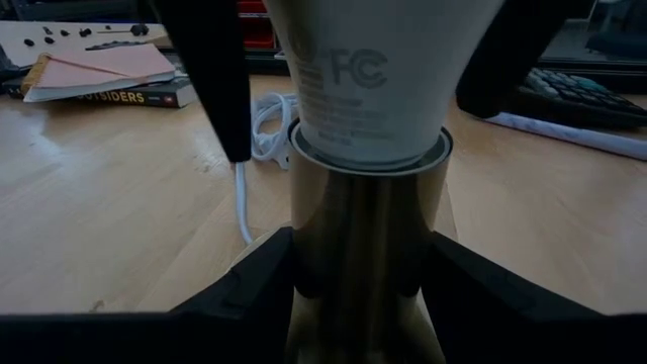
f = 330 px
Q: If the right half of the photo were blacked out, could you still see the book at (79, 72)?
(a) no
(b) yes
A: b
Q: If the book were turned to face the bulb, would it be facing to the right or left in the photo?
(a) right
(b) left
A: a
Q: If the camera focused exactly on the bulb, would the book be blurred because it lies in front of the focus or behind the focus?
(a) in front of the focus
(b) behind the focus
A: b
